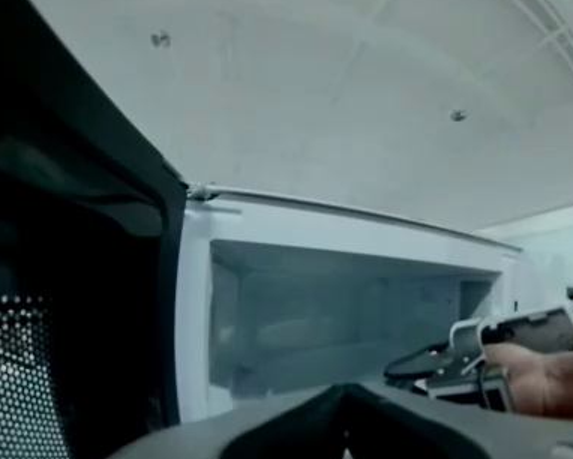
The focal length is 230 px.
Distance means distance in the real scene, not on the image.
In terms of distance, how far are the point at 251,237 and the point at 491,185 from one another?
162.74 inches

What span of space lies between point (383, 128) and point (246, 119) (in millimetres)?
2069

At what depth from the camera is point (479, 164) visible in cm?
292.5

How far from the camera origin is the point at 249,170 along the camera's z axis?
4661mm

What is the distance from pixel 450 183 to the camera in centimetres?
349.8

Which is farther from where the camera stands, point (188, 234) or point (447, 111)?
point (447, 111)

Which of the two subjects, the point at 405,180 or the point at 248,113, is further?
the point at 405,180

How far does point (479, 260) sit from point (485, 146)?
4.26m

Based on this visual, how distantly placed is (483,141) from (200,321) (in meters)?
4.49

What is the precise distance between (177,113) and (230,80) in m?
0.99

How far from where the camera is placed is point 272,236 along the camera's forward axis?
0.14m

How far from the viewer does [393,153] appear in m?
3.74

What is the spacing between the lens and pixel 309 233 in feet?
0.45

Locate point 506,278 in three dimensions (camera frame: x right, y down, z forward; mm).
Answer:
(230, 43, 167)

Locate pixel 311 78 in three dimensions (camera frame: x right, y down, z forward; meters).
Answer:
(0.235, -1.922, 2.715)

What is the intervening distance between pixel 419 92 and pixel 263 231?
343.9 centimetres

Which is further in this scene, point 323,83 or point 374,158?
point 374,158

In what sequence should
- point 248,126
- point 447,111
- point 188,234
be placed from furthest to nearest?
point 248,126
point 447,111
point 188,234

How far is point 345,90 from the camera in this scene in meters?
2.81

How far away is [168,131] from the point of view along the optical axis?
3.54 m

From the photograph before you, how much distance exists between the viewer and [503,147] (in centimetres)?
249.9

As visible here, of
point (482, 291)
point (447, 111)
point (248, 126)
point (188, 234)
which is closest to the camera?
point (188, 234)

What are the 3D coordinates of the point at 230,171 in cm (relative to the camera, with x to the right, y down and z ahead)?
(-113.9, -116.8, 469.8)
